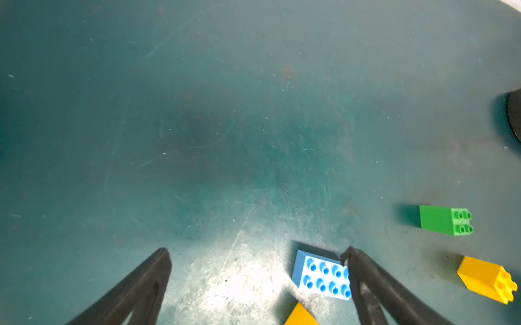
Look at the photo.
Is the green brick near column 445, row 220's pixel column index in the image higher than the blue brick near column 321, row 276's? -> yes
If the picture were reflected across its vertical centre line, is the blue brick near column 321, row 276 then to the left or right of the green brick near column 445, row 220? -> right
